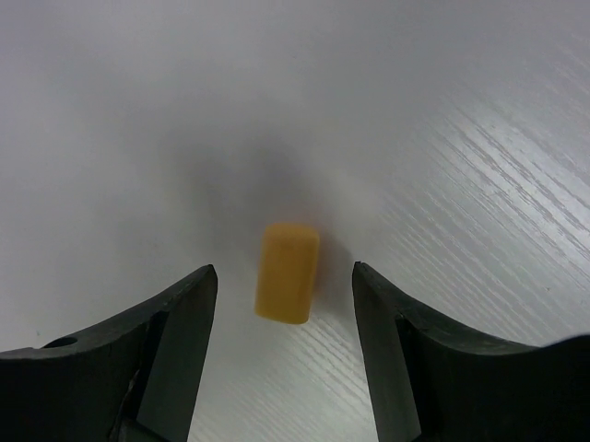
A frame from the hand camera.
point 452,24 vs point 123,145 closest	point 452,24
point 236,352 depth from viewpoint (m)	0.176
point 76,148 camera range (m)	0.174
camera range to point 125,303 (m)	0.184
